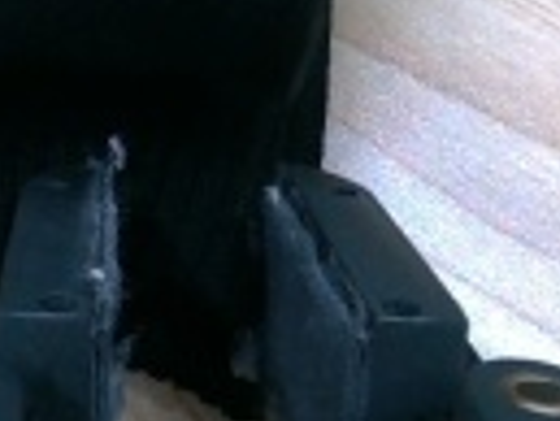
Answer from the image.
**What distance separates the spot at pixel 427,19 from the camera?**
roughly 0.14 m

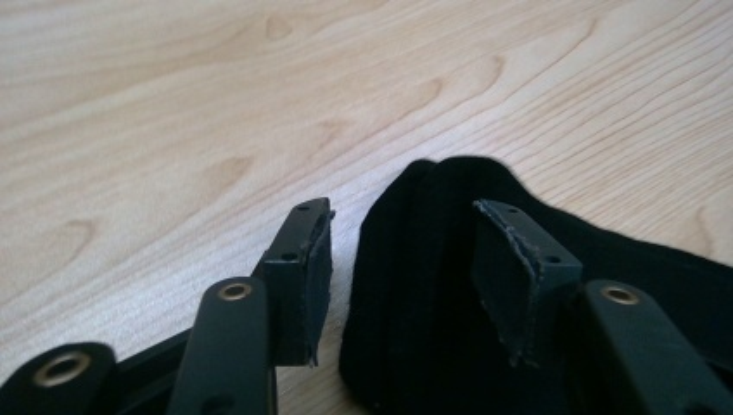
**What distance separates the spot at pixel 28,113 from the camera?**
roughly 0.13 m

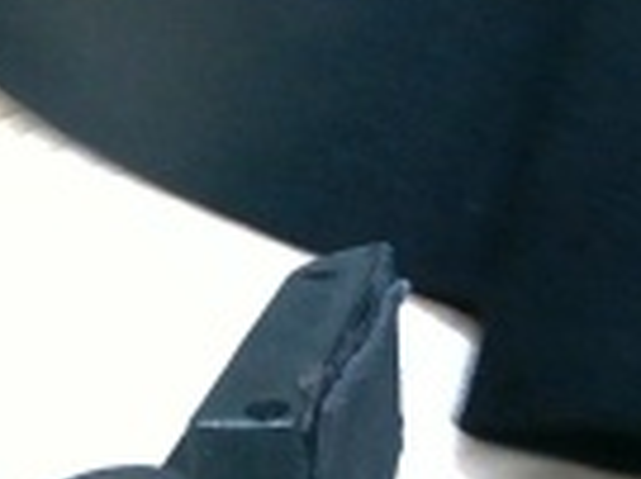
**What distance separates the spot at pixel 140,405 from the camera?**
roughly 0.14 m

